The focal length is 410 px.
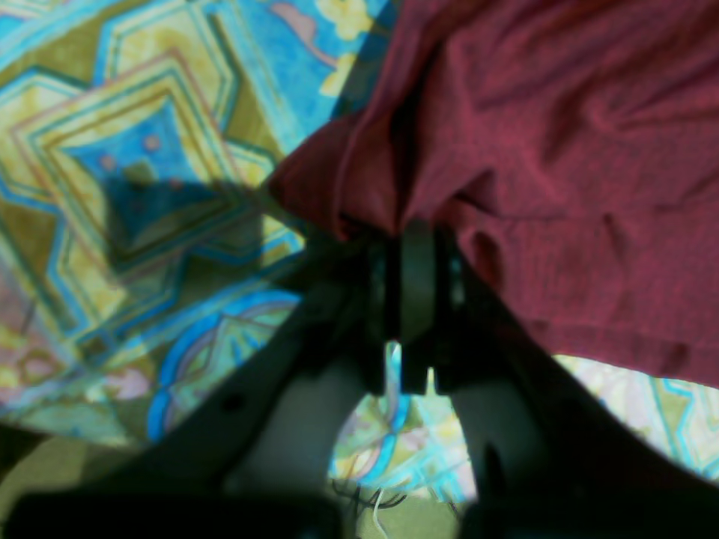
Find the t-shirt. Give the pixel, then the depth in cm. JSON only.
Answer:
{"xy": [636, 149], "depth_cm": 12.9}

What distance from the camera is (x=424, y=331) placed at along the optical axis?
3.72 inches

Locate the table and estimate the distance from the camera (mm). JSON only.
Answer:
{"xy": [112, 149], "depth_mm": 125}

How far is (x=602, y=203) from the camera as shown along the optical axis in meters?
0.134

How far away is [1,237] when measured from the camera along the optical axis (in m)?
0.129

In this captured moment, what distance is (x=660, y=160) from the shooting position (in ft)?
0.430

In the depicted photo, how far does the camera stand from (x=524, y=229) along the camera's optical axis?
13.3cm

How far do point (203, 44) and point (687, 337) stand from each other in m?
0.199

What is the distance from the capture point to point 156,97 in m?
0.123

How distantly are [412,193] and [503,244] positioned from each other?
0.038 metres

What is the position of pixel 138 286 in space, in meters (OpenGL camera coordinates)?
(-0.067, -0.005, -0.134)

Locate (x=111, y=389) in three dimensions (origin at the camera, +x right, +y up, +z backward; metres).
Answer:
(-0.078, -0.038, -0.140)

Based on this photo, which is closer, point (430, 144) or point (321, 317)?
point (321, 317)

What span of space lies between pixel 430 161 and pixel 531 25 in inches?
2.09

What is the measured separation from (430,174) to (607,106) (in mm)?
67

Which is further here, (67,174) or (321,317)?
(67,174)

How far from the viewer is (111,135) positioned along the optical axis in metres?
0.125

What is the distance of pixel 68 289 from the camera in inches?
5.24
